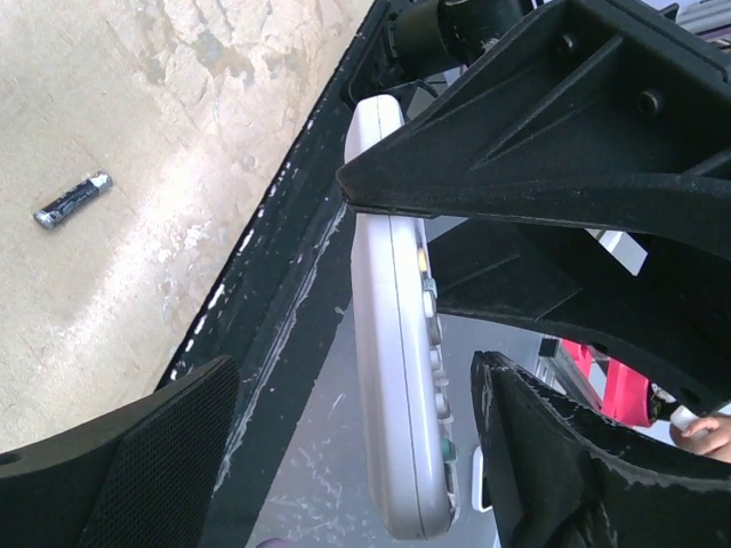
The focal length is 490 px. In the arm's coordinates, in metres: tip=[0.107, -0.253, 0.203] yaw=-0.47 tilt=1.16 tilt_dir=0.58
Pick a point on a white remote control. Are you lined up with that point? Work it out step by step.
White remote control: at (410, 451)
Where the gripper would land if it went straight down: (360, 358)
Error right in the picture: about -0.015 m (measured parallel to the ground, though from here the point appears right of the landing spot)
Error up in the picture: about -0.019 m
Picture right, in the arm's axes = (cos(yaw), sin(yaw)) = (cos(-0.47), sin(-0.47)) = (0.892, -0.453)
Picture up, in the arm's axes = (-sin(yaw), cos(yaw)) = (0.453, 0.892)
Move = error right * picture right + error up * picture up = -0.015 * (0.892, -0.453) + (-0.019) * (0.453, 0.892) = (-0.022, -0.010) m
Goal = tip + move = (0.107, -0.253) + (-0.022, -0.010) = (0.085, -0.263) m
Length of the move = sqrt((-0.022)^2 + (-0.010)^2) = 0.024 m
Lined up (within 0.02 m)? 0.024 >= 0.02, so no
